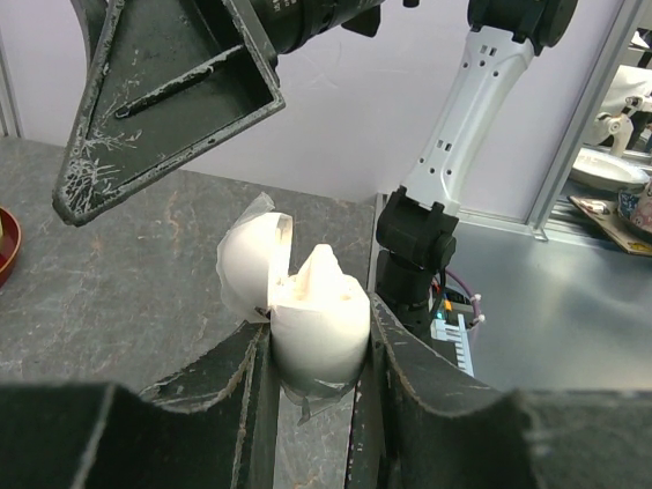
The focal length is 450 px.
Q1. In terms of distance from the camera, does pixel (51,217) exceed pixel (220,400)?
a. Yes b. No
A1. a

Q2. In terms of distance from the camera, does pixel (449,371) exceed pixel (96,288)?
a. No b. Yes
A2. a

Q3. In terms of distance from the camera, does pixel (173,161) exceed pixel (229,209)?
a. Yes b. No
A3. b

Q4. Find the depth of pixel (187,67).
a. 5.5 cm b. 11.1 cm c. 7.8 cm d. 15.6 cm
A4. d

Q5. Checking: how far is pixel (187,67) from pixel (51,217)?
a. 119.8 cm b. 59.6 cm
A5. b

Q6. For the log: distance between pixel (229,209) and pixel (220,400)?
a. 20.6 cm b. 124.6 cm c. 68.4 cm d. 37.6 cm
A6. c

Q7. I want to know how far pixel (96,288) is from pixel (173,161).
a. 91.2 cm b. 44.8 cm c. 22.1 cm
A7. b

